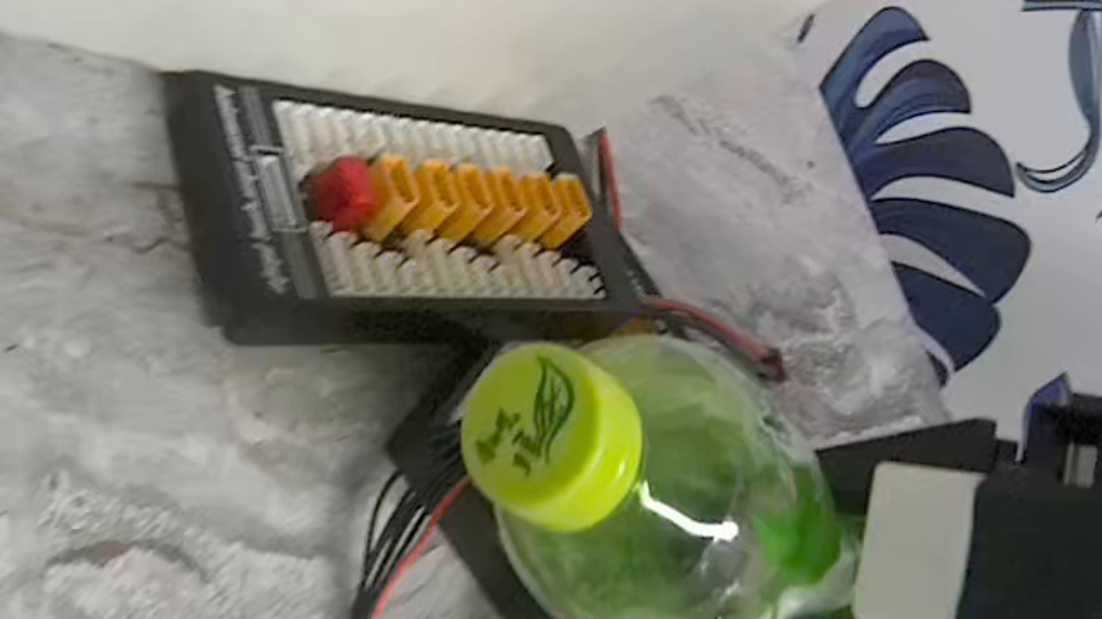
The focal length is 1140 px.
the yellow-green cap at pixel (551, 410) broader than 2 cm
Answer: Yes
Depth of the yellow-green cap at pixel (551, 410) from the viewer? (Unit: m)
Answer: Approx. 0.227 m
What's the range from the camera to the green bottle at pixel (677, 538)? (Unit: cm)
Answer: Approx. 23.2 cm
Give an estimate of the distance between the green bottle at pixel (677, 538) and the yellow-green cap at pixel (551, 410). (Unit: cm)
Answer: Approx. 3.6 cm
